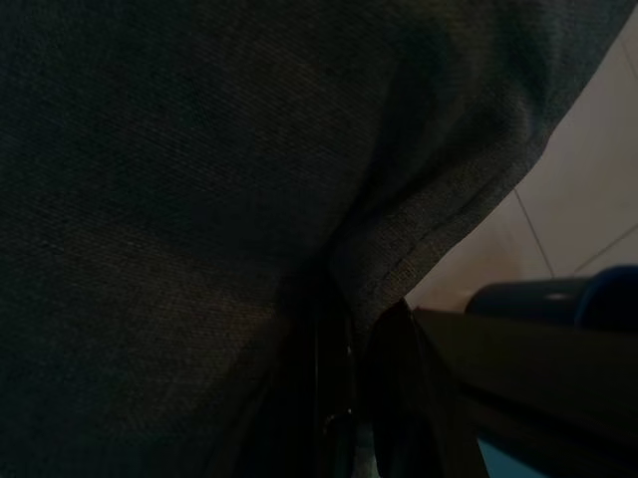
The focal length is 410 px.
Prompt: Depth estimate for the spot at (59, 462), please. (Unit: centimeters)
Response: About 7.7 cm from the camera.

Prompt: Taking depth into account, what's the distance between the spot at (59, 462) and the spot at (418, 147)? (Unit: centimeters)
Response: About 9.2 cm, straight-line.

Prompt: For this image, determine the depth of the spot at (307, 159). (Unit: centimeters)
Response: That's 7.2 cm.

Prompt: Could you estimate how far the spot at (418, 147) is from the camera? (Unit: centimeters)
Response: Approximately 7.9 cm.

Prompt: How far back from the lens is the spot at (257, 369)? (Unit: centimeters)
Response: It's about 8.9 cm away.

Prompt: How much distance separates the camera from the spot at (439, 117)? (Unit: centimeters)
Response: Its depth is about 7.5 cm.

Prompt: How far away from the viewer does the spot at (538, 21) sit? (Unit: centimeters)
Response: Maybe 7.2 cm.

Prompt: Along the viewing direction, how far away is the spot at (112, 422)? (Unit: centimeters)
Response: I'd say 7.9 cm.

